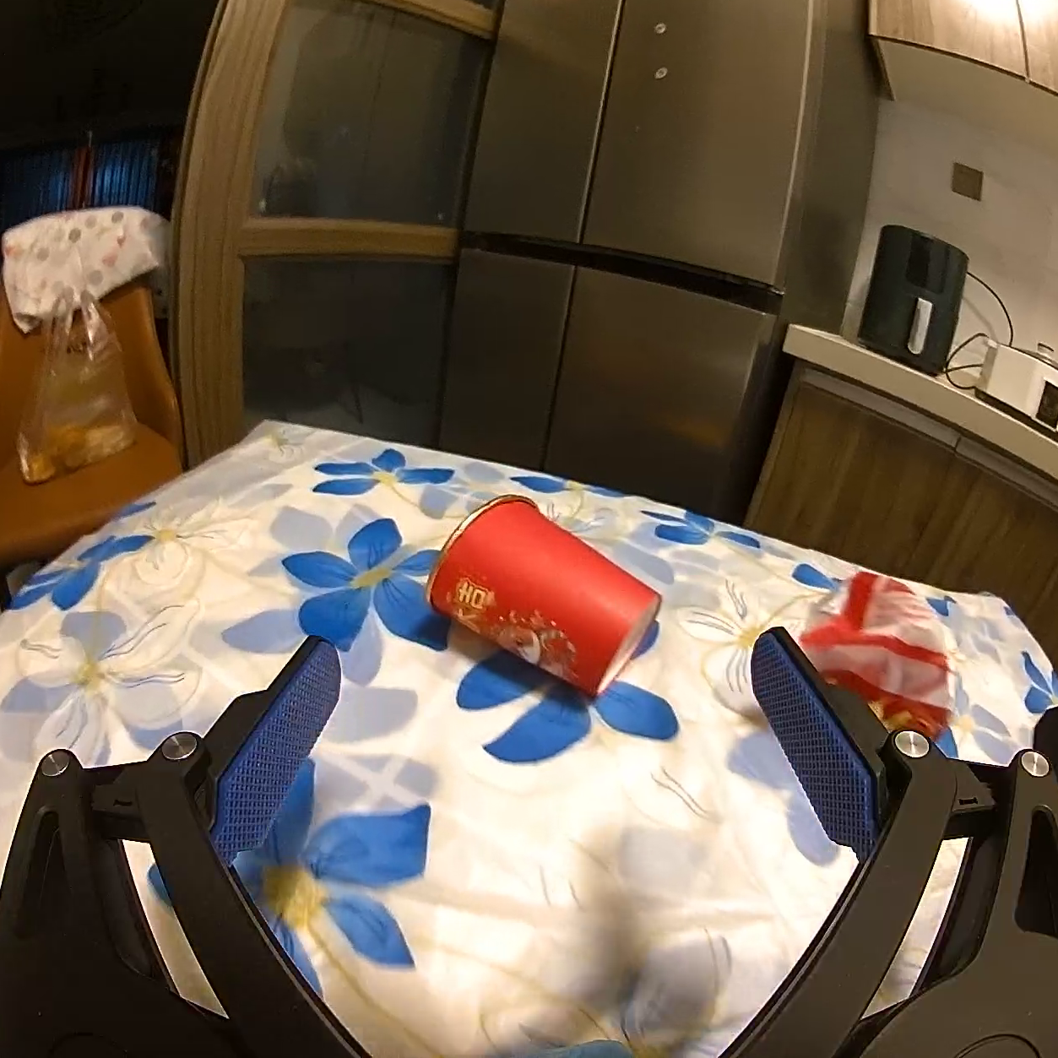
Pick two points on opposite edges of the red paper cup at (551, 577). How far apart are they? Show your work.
Physical size: about 5.7 cm
Edge pixels: (506, 649), (576, 538)
Size in pixels = sqrt((576 - 506)^2 + (649 - 538)^2) = 131 px
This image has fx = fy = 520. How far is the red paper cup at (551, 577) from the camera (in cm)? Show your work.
Depth = focal length * physical size / size in pixels = 520 * 5.7 / 131 = 22.6 cm
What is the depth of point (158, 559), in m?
0.224
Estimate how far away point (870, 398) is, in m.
0.712
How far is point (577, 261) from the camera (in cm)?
86.4
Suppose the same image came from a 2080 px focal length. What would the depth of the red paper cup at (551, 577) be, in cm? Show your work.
Depth = focal length * physical size / size in pixels = 2080 * 5.7 / 131 = 90.5 cm
